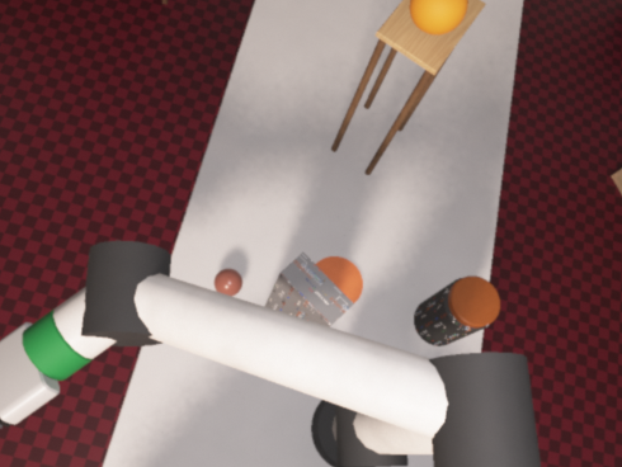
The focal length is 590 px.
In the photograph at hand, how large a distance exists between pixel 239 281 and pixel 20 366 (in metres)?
0.323

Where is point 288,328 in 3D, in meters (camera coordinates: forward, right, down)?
(0.560, -0.021, 0.091)

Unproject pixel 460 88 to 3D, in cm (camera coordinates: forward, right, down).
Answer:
(110.0, 27.5, -26.8)

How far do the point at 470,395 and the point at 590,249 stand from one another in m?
1.469

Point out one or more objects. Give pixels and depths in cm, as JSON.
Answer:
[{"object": "jar", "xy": [457, 311], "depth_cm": 78.3}, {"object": "box", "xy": [307, 293], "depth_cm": 71.3}, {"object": "ball", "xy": [229, 282], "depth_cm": 84.6}]

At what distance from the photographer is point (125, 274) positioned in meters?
0.605

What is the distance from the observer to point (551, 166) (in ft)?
6.093

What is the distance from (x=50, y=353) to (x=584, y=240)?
161.6cm

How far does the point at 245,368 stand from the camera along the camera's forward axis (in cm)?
57.3

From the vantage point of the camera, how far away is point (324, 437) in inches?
31.52

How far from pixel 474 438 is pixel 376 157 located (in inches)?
21.59

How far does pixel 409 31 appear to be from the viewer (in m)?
0.733

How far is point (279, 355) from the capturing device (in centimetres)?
54.9

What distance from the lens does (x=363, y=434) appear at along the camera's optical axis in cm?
68.6

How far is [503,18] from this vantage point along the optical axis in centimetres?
118.0
